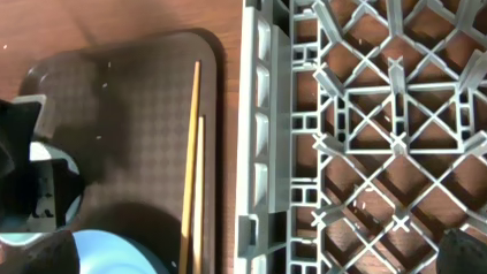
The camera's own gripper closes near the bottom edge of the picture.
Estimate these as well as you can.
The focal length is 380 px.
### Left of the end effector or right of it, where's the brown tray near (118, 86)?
left

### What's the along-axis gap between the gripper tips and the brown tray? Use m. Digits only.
0.356

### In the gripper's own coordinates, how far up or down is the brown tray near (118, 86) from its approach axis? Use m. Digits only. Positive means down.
0.074

